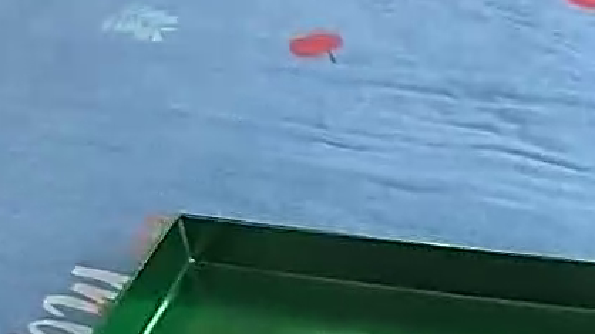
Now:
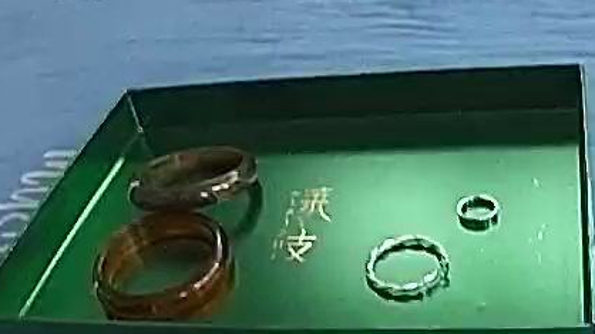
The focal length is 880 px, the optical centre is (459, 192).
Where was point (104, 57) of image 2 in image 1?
[155, 133]
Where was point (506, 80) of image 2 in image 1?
out of view
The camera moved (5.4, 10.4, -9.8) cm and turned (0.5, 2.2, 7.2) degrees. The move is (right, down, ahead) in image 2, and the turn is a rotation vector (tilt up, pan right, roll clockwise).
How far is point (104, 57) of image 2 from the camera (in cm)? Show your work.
In image 1: (155, 133)
Lens distortion: too large to triangulate
Depth by eye ≈ 67.9 cm
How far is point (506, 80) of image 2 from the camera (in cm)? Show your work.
In image 1: out of view, so can't triangulate
Depth by eye ≈ 52.1 cm
